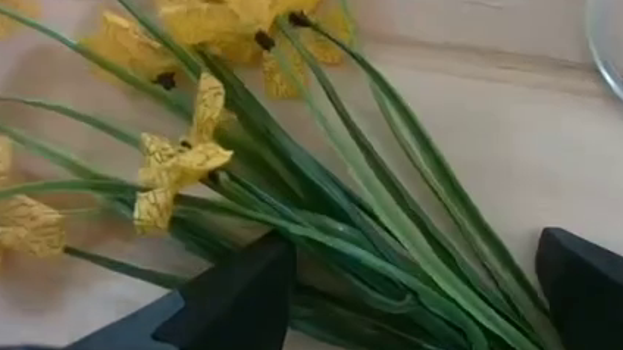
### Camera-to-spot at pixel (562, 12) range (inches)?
roughly 4.0 in

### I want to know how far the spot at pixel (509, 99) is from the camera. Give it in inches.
roughly 3.9 in

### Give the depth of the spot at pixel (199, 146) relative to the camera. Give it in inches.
roughly 3.9 in

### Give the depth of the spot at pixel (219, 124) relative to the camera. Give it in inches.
roughly 4.4 in

